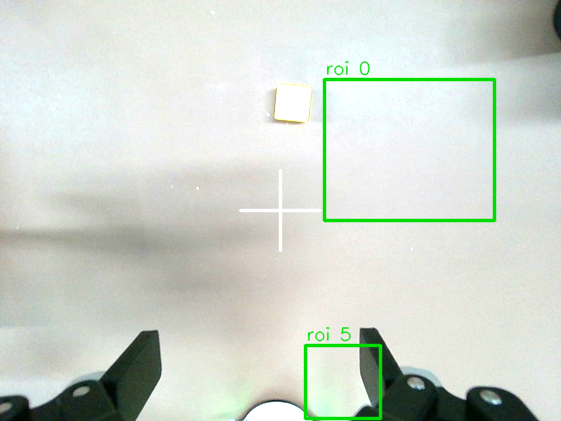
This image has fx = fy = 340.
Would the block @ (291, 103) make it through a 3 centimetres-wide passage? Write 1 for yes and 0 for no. 0
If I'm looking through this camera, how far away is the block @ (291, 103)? The depth is 49.8 centimetres.
